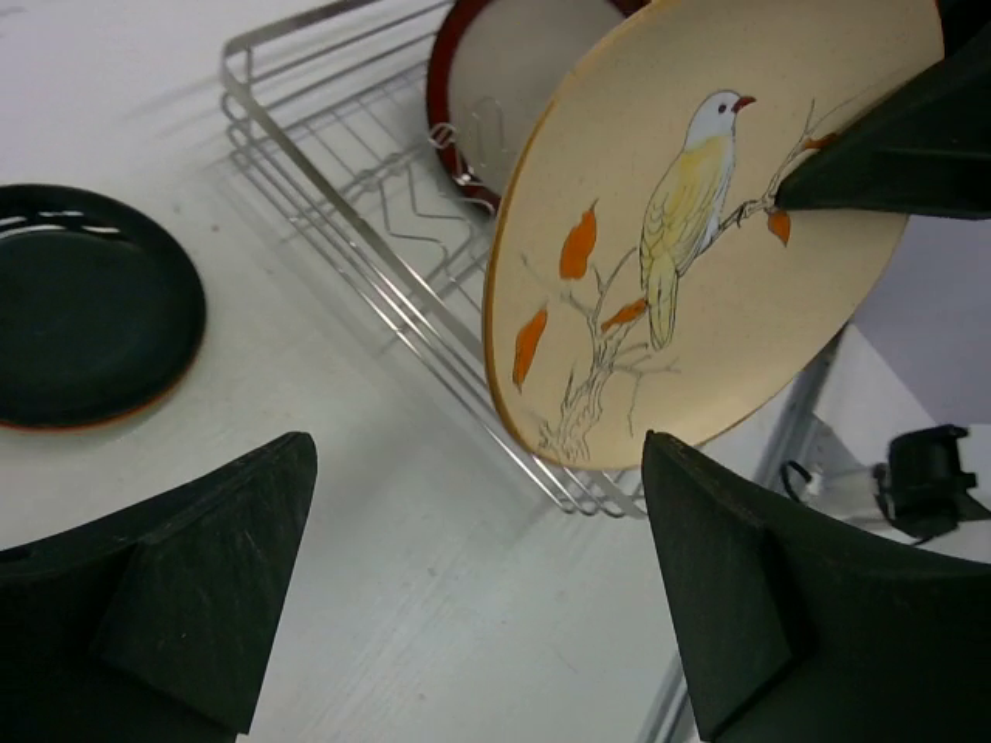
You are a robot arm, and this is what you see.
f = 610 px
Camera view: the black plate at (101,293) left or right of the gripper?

I'm going with left.

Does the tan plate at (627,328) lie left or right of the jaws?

Right, judging by the image.

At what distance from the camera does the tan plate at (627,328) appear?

I'd estimate 9.4 inches.

